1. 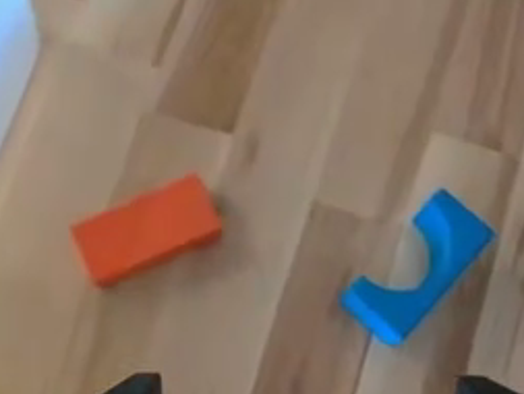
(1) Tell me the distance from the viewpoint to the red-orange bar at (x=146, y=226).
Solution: 290 mm
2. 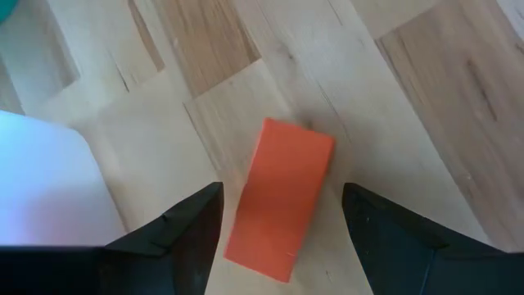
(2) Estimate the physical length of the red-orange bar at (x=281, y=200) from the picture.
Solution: 60 mm
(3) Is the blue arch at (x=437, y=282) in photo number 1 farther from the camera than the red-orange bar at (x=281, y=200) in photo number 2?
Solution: yes
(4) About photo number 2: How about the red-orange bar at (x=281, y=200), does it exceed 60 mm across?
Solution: no
